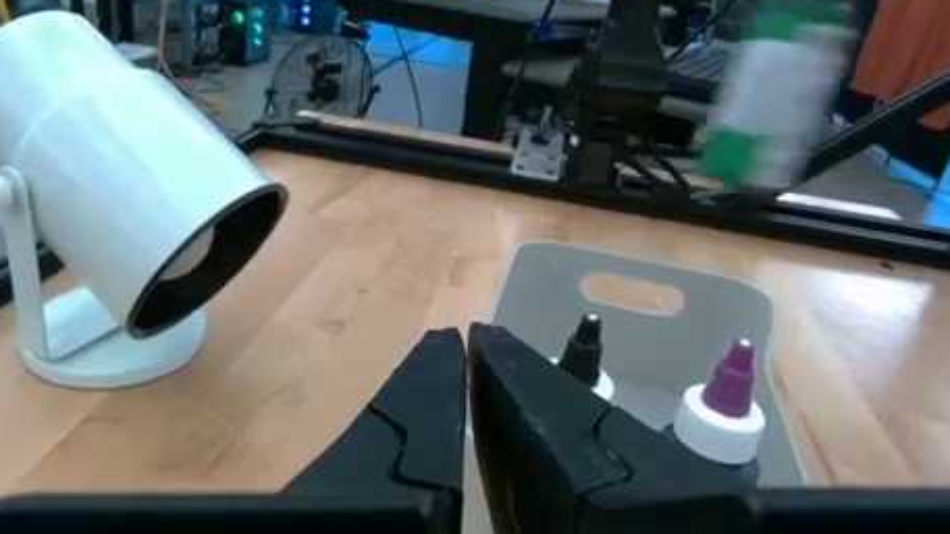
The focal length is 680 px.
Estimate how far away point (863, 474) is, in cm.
36.0
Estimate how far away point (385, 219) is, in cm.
61.6
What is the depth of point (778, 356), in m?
0.463
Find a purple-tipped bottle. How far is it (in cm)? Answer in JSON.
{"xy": [716, 426], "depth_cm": 23.0}
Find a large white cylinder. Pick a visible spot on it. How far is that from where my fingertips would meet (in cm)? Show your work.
Where the fingertips would meet: at (458, 343), depth ≈ 11.0 cm
Large white cylinder: at (156, 208), depth ≈ 31.3 cm
Forward = object depth − fingertip depth = 31.3 − 11.0 = 20.3 cm
Right of the fingertips ≈ -12.1 cm
Down from the fingertips ≈ -2.7 cm
Straight-line distance = √(forward² + right² + down²) = √(20.3² + (-12.1)² + (-2.7)²) = 23.8 cm
